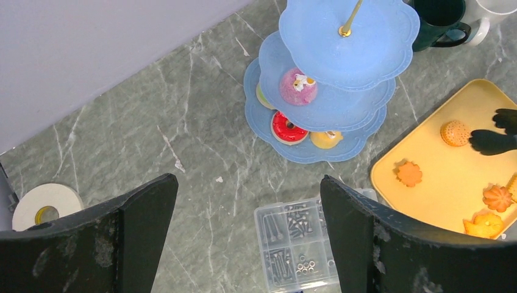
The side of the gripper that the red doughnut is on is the right.
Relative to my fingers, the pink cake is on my right.
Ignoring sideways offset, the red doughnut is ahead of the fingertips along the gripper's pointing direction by 23 cm.
